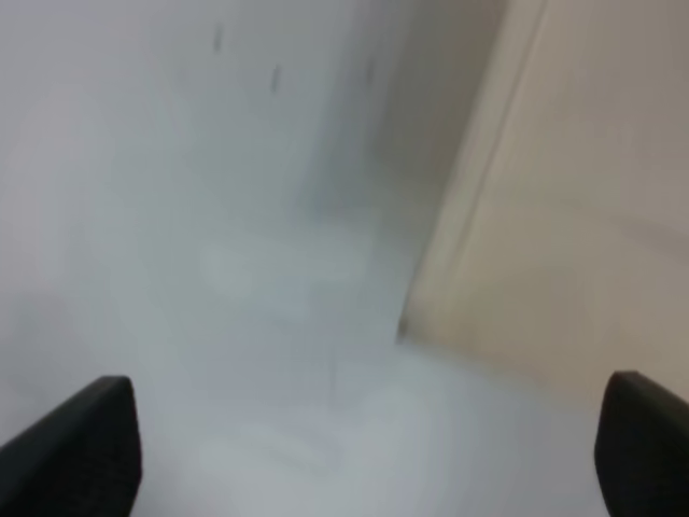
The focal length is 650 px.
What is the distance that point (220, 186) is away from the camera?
0.25 meters

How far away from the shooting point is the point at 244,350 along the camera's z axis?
0.940 ft

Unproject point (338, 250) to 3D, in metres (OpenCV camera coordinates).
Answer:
(-0.005, -0.005, 0.265)

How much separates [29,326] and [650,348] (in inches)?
10.40

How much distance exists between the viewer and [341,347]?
0.935 feet

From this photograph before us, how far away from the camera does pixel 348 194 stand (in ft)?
0.84

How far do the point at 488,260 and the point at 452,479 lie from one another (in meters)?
0.12

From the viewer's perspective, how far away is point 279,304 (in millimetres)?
276

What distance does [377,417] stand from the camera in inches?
11.86

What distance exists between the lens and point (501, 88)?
23.5 cm

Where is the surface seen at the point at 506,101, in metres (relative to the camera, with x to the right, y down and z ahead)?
(0.056, -0.058, 0.237)

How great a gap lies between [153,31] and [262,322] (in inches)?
4.77

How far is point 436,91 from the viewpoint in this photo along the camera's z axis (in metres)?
0.24

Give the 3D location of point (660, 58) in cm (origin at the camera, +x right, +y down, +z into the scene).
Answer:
(10.5, -6.9, 22.4)

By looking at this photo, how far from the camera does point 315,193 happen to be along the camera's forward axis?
0.837 ft

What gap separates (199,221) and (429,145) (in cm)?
9.4

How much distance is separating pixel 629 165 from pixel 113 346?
22.1cm

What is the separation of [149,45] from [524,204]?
14.9 cm
